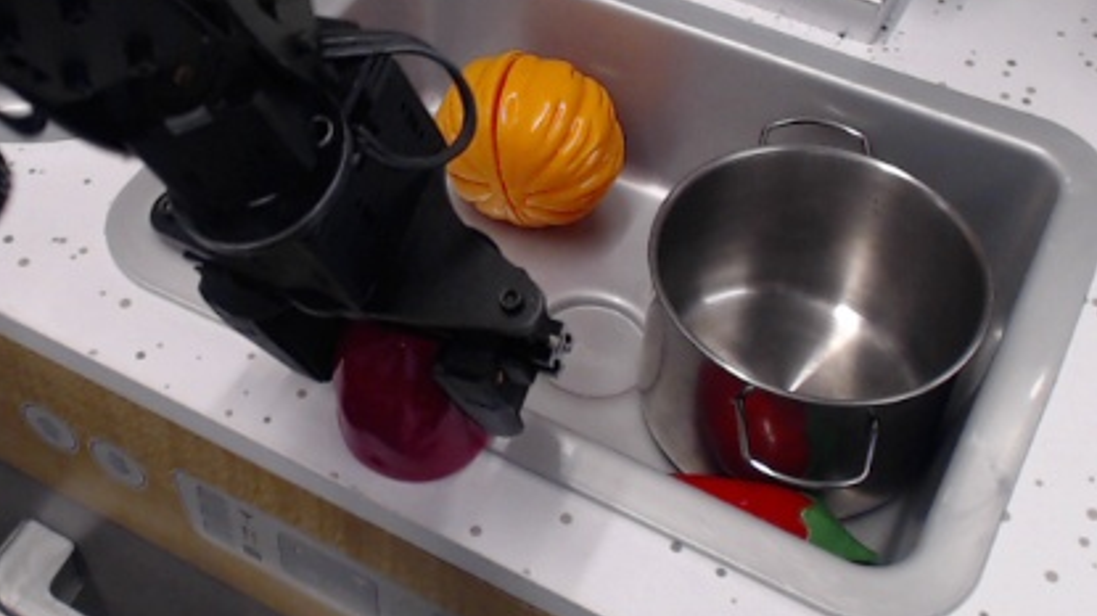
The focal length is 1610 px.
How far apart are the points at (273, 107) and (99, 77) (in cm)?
3.6
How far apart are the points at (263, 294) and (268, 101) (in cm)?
9.7
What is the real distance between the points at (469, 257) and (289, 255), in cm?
4.0
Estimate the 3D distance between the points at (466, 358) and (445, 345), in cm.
0.9
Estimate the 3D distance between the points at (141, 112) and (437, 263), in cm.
8.5
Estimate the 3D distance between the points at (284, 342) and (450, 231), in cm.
6.8
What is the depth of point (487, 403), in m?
0.36
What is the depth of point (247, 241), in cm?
31.5
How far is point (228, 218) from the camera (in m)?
0.32
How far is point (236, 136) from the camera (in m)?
0.30
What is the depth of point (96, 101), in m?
0.31
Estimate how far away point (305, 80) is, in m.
0.30
